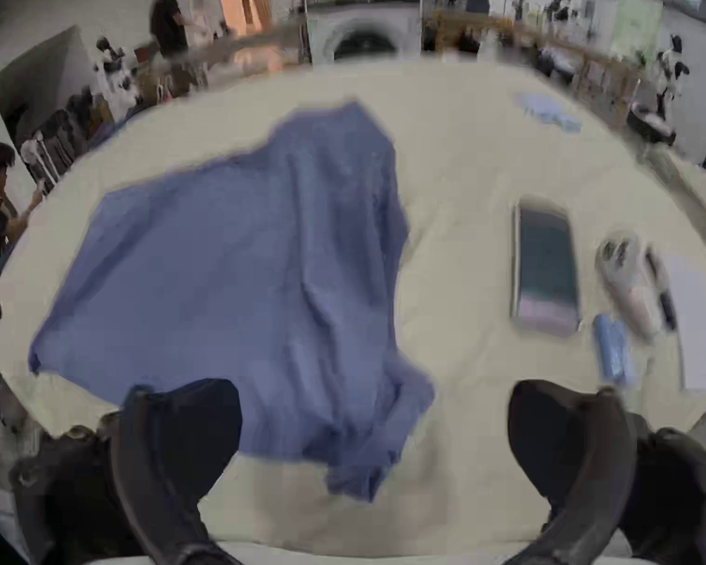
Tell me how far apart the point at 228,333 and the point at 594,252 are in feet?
1.431

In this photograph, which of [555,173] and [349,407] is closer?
[349,407]

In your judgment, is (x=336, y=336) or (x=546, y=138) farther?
(x=546, y=138)

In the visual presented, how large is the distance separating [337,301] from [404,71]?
756 millimetres

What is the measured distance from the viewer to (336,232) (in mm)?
286

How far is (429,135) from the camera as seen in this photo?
0.384 m

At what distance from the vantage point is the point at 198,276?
0.282m

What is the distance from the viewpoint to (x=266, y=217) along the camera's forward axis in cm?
31.8

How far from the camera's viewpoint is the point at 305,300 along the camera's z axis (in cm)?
25.0

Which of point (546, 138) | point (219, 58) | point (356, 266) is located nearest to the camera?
point (356, 266)

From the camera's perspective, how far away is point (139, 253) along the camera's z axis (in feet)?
1.034

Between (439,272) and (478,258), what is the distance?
4.8 cm

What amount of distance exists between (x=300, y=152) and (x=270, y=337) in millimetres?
282

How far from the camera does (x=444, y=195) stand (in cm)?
30.9

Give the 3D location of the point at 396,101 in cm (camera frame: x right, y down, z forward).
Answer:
(8.8, -38.2, 46.9)

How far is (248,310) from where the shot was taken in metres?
0.254

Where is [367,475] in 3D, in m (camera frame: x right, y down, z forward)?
(0.008, 0.144, 0.165)

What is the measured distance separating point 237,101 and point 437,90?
560mm

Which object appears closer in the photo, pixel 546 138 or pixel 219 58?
pixel 546 138

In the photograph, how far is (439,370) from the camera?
0.211m

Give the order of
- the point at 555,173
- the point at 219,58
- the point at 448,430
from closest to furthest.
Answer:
the point at 448,430 < the point at 555,173 < the point at 219,58

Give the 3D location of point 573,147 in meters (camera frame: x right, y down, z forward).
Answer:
(0.445, -0.264, 0.360)

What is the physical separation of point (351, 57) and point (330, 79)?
78.0cm
